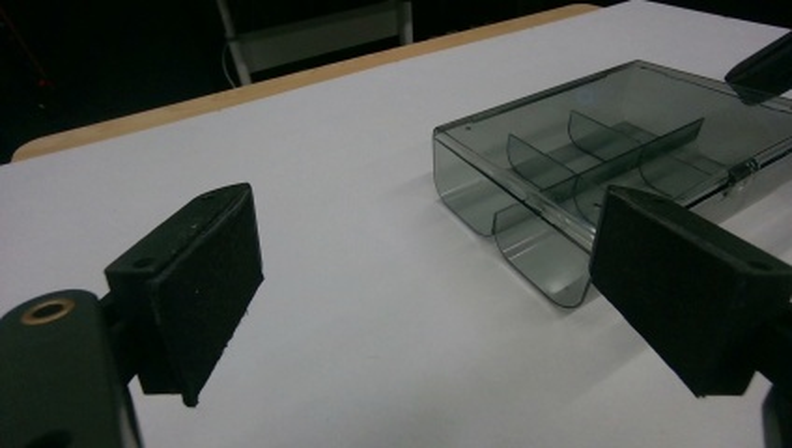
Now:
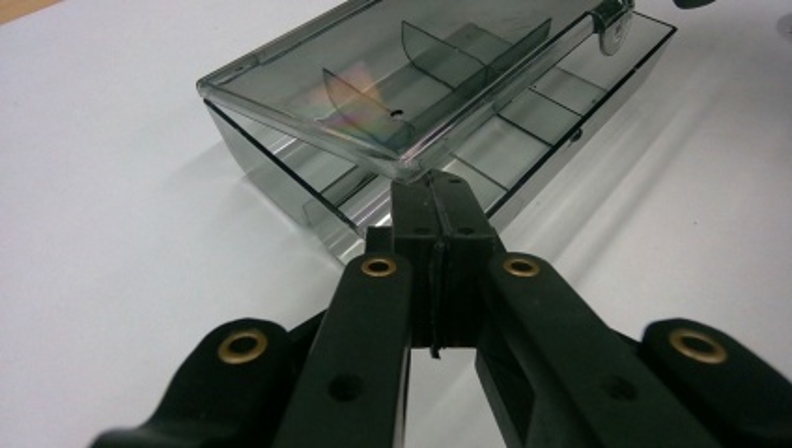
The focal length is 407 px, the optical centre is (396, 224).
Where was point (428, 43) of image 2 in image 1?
[592, 130]
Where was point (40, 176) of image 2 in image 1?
[298, 180]
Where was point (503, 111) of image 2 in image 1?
[652, 184]
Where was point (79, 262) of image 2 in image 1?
[321, 233]
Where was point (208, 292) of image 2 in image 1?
[408, 266]
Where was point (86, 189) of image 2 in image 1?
[327, 192]
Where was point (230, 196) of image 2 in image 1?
[427, 211]
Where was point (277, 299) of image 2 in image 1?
[460, 280]
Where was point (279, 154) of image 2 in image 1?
[465, 189]
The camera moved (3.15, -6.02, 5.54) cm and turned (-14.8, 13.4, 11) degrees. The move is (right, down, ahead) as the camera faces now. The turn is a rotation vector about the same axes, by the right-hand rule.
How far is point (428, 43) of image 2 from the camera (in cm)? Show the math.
In image 1: (592, 130)
Lens distortion: small
Corrected for the turn = (592, 130) rotated by (14.8, -13.4, -11) degrees = (468, -7)
Shift in y = -7 - 43 = -50 px
Pixels from centre = -7 - 224 = -231 px
Depth = (focal length * move down - pixels from centre * move ahead) / shift = (407 * (-6.02) - (-231) * 5.54) / (-50) = (-2450.14 - (-1279.74)) / (-50) = -1170.4 / (-50) = 23.4 cm
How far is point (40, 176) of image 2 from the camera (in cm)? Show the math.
In image 1: (298, 180)
Lens distortion: small
Corrected for the turn = (298, 180) rotated by (14.8, -13.4, -11) degrees = (160, 92)
Shift in x = 160 - 40 = 120 px
Pixels from centre = 160 - 396 = -236 px
Depth = (focal length * move right - pixels from centre * move ahead) / shift = (407 * 3.15 - (-236) * 5.54) / 120 = (1282.05 - (-1307.44)) / 120 = 2589.49 / 120 = 21.6 cm
